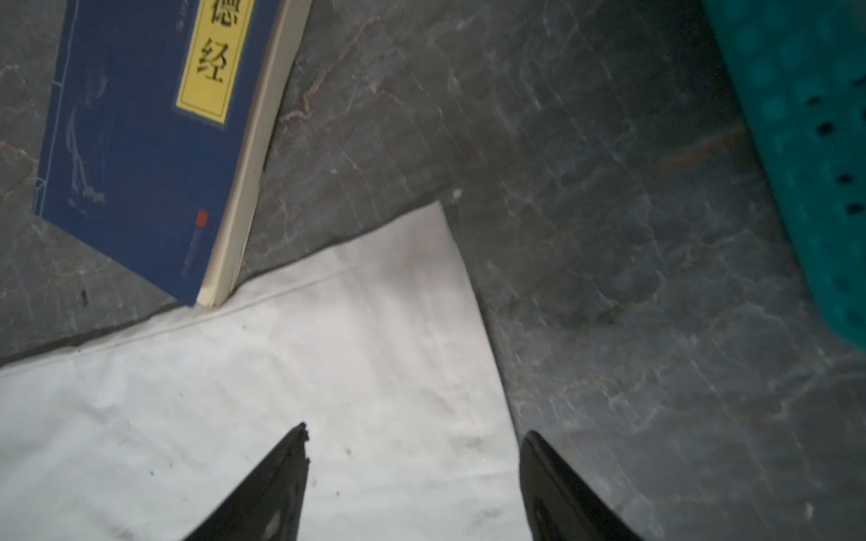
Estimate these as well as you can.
### Which half, bottom or top, does the small label located at [220, 27] occupy after the frame is given a three-quarter turn anticlockwise?
top

### If the gripper needs to retreat from the book located at [172, 74], does it go right or left from the camera's viewpoint?
right

### Which side edge of the frame is the small label located at [220, 27] closest to: left or right?
left

